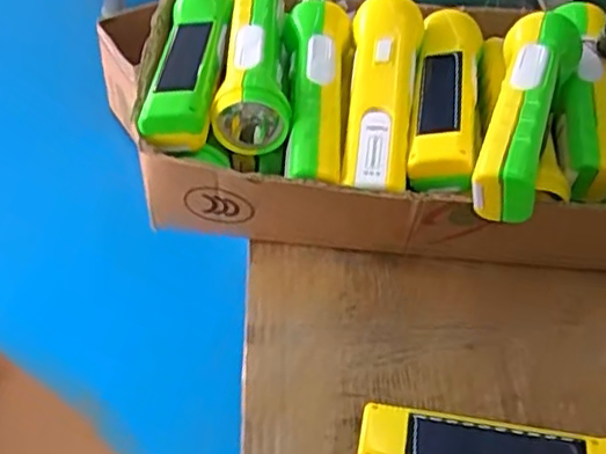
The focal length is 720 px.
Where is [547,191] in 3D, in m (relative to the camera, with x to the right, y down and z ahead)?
(0.154, -0.022, 0.451)

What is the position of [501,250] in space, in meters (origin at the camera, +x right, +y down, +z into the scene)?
(0.135, 0.016, 0.490)

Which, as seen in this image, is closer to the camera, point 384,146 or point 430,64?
point 384,146

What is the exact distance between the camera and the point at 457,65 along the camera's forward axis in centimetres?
53.9

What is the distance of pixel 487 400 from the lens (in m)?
0.437

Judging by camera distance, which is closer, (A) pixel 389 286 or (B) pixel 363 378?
(B) pixel 363 378

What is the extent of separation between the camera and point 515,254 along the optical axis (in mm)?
492

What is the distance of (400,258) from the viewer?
50.5cm

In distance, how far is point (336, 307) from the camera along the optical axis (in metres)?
0.478

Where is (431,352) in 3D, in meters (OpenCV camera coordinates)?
(0.081, 0.080, 0.456)

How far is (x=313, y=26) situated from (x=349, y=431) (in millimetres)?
286

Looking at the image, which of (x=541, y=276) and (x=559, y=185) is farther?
(x=541, y=276)

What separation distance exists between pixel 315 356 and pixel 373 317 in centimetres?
4.7

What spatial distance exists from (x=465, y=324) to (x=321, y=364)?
0.099 meters

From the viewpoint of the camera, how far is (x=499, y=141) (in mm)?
427

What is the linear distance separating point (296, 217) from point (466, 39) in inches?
7.91

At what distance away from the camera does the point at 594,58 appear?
0.523m

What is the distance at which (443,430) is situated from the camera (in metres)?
0.388

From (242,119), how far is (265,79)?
3.8 centimetres

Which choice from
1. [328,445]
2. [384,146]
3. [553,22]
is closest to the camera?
[328,445]

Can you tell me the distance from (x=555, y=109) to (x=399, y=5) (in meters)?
0.137

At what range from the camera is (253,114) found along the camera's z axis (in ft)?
1.613

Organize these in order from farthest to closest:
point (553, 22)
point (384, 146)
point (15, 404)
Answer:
point (553, 22), point (384, 146), point (15, 404)
